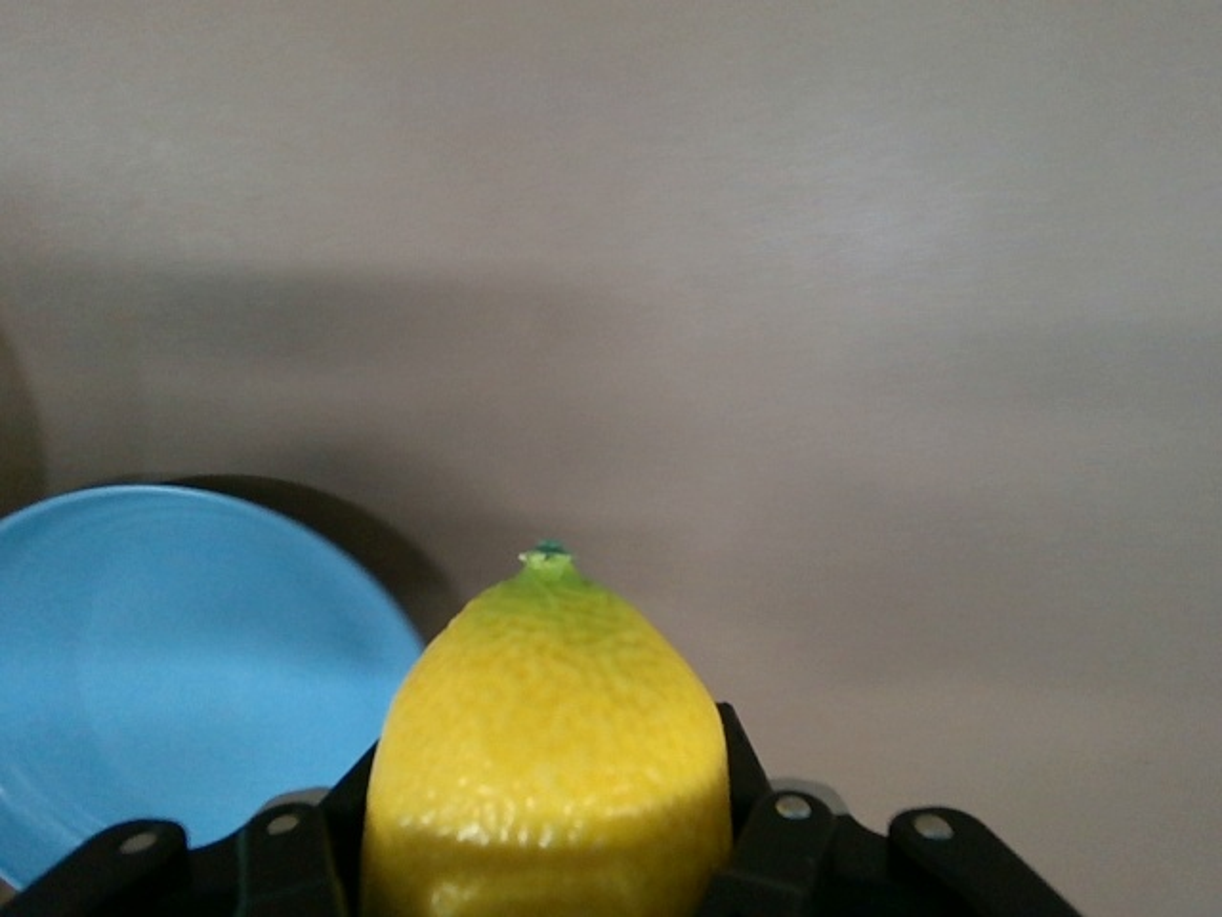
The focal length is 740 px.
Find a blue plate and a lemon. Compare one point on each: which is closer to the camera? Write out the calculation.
Blue plate: at (205, 660), depth ≈ 28.5 cm
Lemon: at (548, 782), depth ≈ 9.3 cm
Depths: 9.3 < 28.5
Closer to the camera: lemon
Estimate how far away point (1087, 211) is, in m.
0.26
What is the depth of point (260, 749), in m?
0.29
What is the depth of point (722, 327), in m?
0.27
